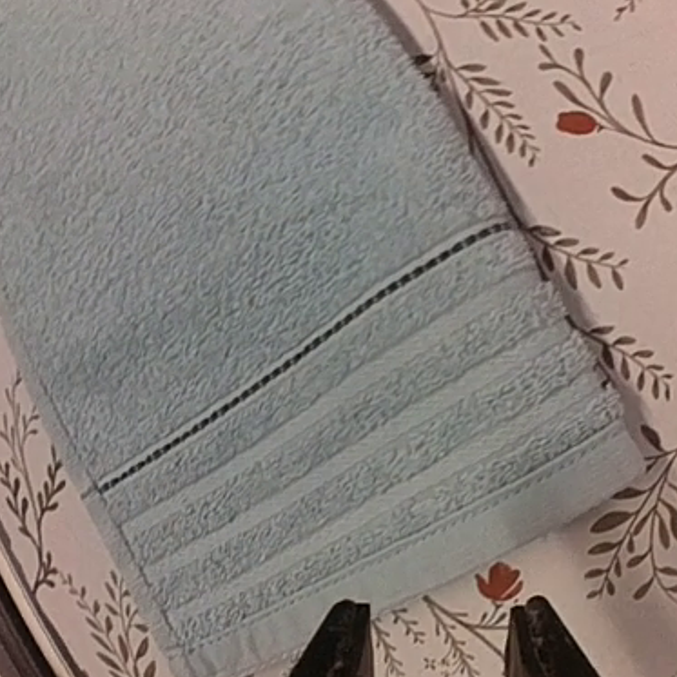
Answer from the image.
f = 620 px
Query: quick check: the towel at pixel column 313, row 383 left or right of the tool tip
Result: left
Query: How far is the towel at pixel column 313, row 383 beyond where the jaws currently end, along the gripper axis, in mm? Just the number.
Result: 79
